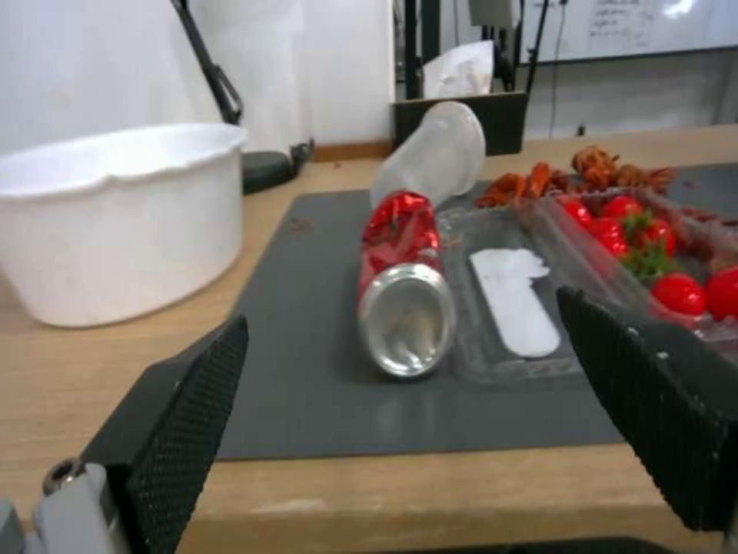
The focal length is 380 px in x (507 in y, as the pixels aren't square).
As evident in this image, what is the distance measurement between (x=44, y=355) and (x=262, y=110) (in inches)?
22.09

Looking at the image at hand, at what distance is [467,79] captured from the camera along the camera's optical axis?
2.219ft

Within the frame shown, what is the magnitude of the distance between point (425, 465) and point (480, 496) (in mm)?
27

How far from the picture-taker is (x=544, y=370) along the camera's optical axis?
8.27 inches

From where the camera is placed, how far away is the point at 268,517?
16.7 centimetres

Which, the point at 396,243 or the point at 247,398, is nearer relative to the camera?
the point at 247,398

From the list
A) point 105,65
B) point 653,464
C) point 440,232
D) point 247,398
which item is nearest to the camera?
point 653,464

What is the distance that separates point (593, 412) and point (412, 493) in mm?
104

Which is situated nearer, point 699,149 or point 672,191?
point 672,191

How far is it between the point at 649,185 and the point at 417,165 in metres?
0.23

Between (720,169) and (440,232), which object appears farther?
(720,169)

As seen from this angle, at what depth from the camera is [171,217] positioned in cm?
29.4

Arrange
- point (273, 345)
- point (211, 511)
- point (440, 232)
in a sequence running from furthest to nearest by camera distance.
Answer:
point (440, 232) > point (273, 345) > point (211, 511)

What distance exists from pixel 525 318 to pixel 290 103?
2.055 feet

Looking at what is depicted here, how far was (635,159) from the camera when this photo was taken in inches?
23.03

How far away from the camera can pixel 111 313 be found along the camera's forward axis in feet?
0.98

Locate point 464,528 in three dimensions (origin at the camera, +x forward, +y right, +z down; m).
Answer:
(0.162, 0.042, 0.080)

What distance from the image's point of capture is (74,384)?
251 millimetres

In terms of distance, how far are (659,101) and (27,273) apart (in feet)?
11.44

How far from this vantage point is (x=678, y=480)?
0.240ft

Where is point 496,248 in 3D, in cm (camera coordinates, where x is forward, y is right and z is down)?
(34.2, 11.8, -2.3)

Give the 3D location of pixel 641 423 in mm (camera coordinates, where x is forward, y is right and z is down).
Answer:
(82, 60, 24)

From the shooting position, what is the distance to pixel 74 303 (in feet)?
0.95
